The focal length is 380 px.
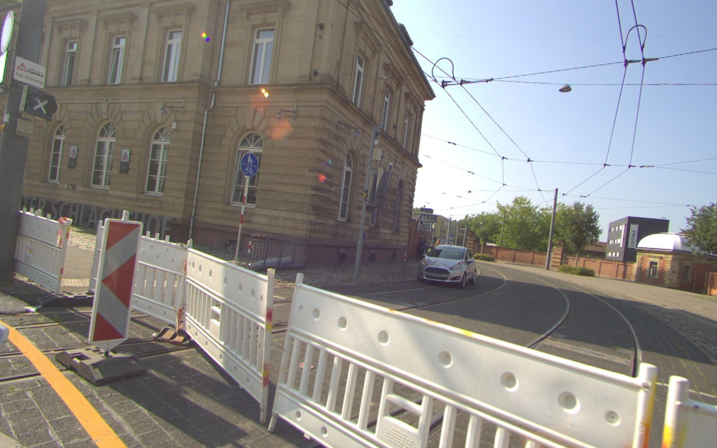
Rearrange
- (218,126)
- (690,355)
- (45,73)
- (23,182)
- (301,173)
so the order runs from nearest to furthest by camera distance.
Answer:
(45,73)
(690,355)
(301,173)
(218,126)
(23,182)

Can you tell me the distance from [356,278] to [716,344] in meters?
8.94

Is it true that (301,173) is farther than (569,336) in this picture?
Yes

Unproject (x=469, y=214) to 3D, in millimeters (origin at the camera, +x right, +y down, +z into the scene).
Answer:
(15411, -1290, 52337)

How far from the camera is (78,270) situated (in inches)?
289

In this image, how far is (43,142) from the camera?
59.2ft

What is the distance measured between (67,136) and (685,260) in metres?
47.5

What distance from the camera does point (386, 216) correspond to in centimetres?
1948

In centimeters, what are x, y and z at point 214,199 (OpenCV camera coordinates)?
(-542, -89, 1439)

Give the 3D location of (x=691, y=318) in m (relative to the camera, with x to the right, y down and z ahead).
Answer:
(12.06, 3.31, 13.44)

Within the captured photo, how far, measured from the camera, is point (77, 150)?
17023mm

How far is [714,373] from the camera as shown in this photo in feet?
19.1

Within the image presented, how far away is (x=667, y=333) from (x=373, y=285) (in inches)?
293

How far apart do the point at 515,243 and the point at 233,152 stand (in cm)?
5248

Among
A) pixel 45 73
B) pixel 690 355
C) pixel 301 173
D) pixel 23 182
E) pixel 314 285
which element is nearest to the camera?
pixel 45 73

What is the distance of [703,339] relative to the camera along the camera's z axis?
9.04 metres

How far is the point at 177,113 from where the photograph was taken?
14.7 m

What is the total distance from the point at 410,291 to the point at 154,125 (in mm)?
12229

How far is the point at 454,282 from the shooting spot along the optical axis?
13.0 metres

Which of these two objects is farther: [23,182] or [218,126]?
[23,182]

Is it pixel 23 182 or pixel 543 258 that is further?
pixel 543 258

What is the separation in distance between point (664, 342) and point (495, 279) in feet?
35.1

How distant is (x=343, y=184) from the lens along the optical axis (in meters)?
15.3
